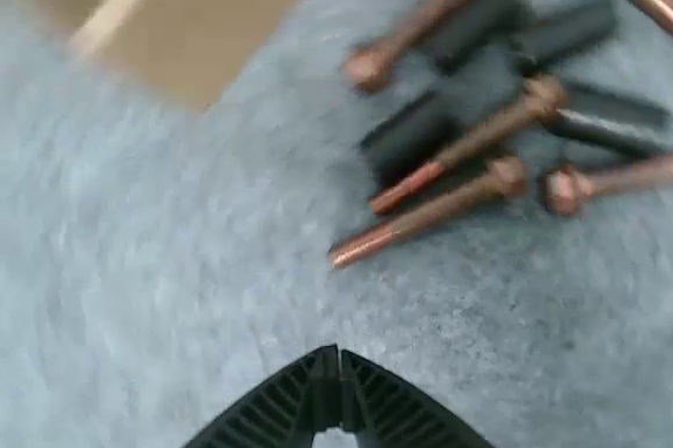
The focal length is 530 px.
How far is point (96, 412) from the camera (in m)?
0.22
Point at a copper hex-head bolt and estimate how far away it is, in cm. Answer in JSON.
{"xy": [368, 65], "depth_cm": 18.6}
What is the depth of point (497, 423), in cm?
19.8
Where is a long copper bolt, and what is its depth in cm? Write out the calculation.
Pixel: (504, 180)
Endpoints: (331, 249), (524, 170)
Size in the image = √((524 - 331)² + (249 - 170)²) = 209 px
Real size ≈ 7.5 cm
Distance from the camera = focal length × real size / size in the image = 530 × 7.5 / 209 = 19.0 cm
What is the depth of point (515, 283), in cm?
19.6
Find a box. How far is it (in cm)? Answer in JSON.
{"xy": [183, 41], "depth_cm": 16.6}
